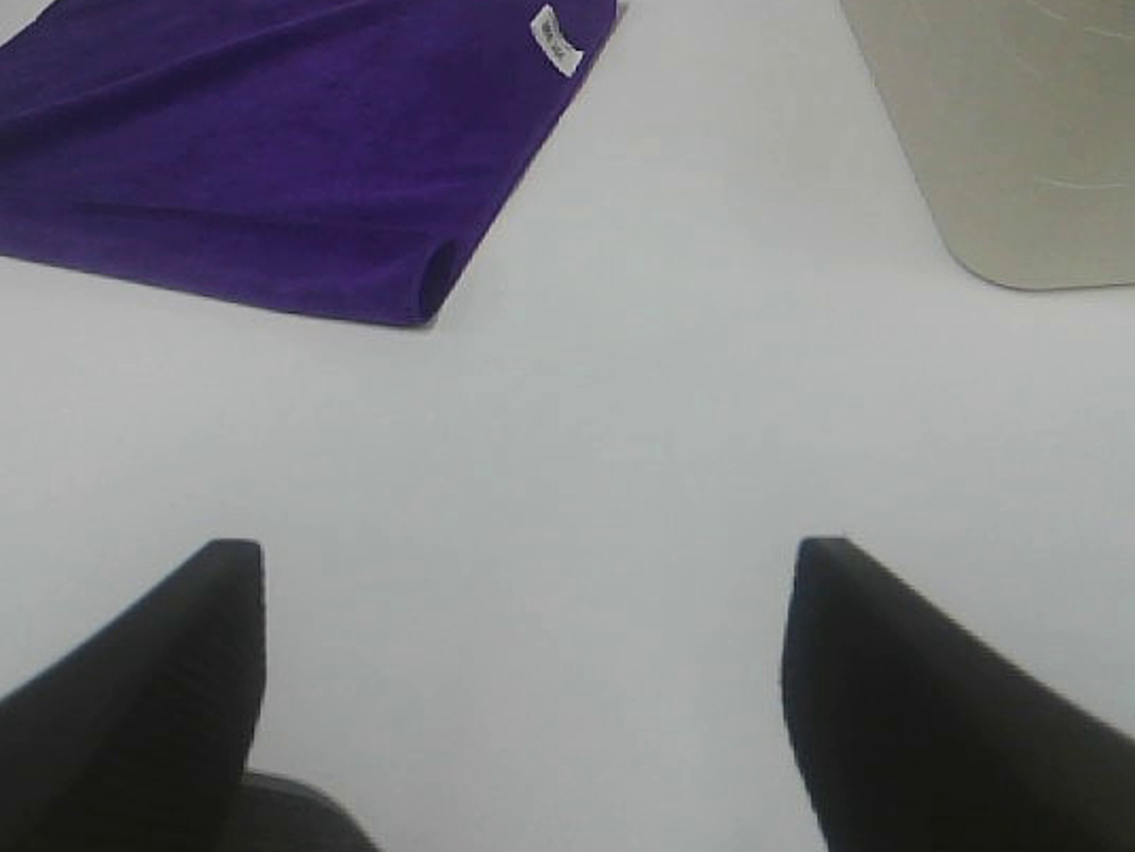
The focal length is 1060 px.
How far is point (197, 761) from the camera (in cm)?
9.8
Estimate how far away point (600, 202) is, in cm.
49.1
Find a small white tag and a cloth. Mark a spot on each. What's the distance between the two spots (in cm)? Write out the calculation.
Small white tag: at (560, 51), depth ≈ 57.4 cm
Cloth: at (255, 121), depth ≈ 54.9 cm
Difference in the image plane ≈ 16.4 cm
Depth difference = 57.4 - 54.9 = 2.5 cm
Distance = √(difference in the image plane² + depth difference²) = √(16.4² + 2.5²) = 16.6 cm
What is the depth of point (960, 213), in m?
0.449
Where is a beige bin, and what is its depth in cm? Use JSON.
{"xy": [1021, 3], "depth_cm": 37.5}
